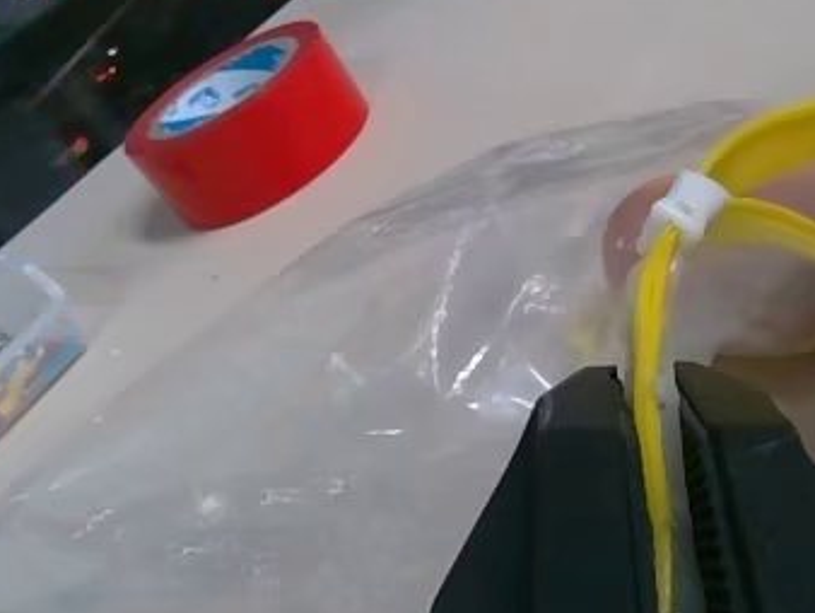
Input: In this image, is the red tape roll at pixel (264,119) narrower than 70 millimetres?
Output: No.
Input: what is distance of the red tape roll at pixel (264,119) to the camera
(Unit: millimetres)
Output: 409
